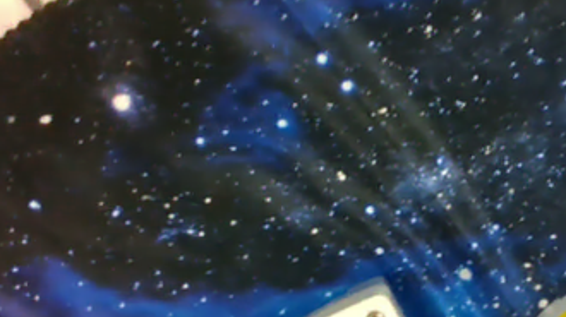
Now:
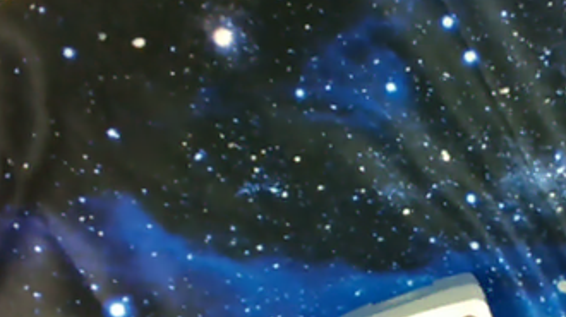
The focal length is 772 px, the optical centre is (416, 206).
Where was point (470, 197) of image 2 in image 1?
[369, 209]
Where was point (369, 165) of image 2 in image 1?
[274, 195]
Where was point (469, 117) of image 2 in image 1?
[356, 139]
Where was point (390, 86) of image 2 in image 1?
[281, 122]
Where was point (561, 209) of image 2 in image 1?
[450, 206]
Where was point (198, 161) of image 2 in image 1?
[116, 217]
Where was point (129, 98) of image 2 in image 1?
[44, 170]
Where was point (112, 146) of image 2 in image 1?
[35, 216]
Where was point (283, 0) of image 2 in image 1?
[172, 61]
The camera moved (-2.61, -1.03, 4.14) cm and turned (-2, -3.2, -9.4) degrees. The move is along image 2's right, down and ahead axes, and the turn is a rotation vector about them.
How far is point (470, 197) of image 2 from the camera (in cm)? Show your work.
Same point in image 1: (369, 209)
Lens distortion: small
With the camera's turn undone = (369, 209) rotated by (2, 3.2, 9.4) degrees = (414, 178)
Parallax in x = 414 - 470 = -56 px
Pixels from centre = 414 - 416 = -2 px
Depth = (focal length * move right - pixels from centre * move ahead) / parallax = (772 * (-2.61) - (-2) * 4.14) / (-56) = (-2014.92 - (-8.28)) / (-56) = -2006.64 / (-56) = 35.8 cm
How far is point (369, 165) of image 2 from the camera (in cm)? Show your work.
Same point in image 1: (274, 195)
Lens distortion: small
With the camera's turn undone = (274, 195) rotated by (2, 3.2, 9.4) degrees = (324, 149)
Parallax in x = 324 - 369 = -45 px
Pixels from centre = 324 - 416 = -92 px
Depth = (focal length * move right - pixels from centre * move ahead) / parallax = (772 * (-2.61) - (-92) * 4.14) / (-45) = (-2014.92 - (-380.88)) / (-45) = -1634.04 / (-45) = 36.3 cm
